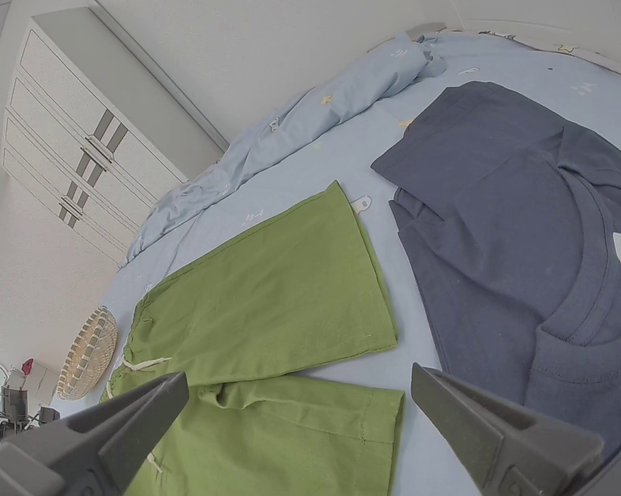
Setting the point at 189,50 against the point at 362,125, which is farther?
the point at 189,50

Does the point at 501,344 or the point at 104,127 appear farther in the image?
the point at 104,127

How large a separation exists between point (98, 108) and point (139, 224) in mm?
906

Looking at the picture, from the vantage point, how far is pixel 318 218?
326 millimetres

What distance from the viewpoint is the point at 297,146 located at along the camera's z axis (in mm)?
588

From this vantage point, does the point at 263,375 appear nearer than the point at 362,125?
Yes

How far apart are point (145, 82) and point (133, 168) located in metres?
0.59

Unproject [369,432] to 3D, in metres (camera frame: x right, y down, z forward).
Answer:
(0.040, 0.118, 0.130)

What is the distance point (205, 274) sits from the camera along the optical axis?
15.62 inches

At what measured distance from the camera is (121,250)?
1.83 metres

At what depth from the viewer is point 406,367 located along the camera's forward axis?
6.19 inches

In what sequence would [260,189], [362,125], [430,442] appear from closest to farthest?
[430,442] < [362,125] < [260,189]

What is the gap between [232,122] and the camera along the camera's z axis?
1.54 meters

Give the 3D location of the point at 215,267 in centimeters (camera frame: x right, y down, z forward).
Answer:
(-16.3, 3.3, 39.7)

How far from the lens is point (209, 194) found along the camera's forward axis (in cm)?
72.4

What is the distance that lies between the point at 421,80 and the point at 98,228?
238.4 cm

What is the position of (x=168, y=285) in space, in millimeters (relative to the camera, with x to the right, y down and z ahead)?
(-302, 78, 462)

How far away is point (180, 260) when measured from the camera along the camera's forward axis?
1.840 feet

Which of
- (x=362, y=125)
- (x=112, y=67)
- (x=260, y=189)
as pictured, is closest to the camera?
(x=362, y=125)

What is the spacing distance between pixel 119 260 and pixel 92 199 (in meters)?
0.78

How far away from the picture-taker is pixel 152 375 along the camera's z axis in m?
0.29

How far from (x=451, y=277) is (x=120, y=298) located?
1003mm

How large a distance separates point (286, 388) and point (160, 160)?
1.48 metres
